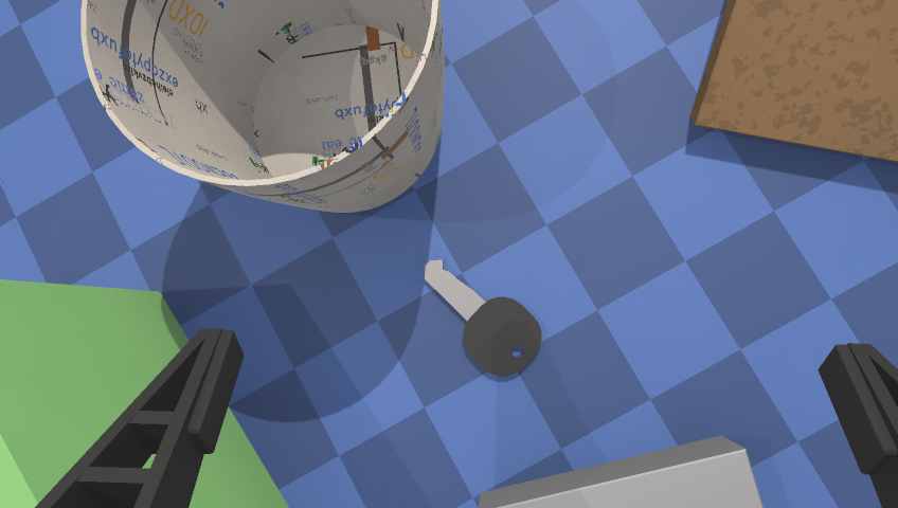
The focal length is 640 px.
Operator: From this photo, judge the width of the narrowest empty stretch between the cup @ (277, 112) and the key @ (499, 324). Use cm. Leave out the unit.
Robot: 2.4
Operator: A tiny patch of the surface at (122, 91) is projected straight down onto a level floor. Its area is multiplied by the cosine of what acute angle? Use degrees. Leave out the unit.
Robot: 87
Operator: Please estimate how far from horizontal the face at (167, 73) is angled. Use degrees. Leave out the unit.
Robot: 85
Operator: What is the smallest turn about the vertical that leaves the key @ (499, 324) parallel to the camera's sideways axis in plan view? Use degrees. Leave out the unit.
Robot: 45
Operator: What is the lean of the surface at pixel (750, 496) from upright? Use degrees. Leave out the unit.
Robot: 90
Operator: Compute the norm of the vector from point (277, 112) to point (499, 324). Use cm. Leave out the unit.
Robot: 10.6
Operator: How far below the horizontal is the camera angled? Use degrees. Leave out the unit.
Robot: 82
